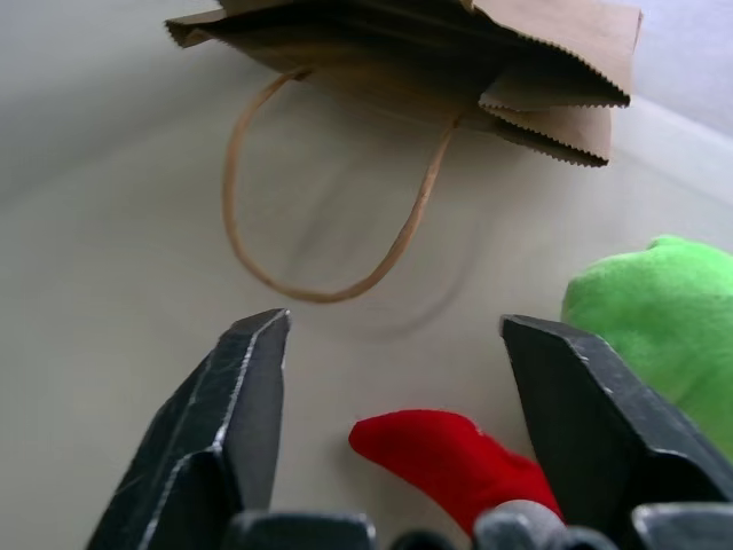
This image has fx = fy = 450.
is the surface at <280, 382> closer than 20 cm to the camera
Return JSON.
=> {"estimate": true}
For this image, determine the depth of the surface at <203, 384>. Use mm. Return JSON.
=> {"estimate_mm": 67}
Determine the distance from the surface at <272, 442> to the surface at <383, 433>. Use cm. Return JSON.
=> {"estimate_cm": 6.0}
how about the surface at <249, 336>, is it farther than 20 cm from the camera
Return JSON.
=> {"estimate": false}
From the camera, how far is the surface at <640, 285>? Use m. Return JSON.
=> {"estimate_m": 0.132}
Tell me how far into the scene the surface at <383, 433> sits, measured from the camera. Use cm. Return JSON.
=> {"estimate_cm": 13.0}
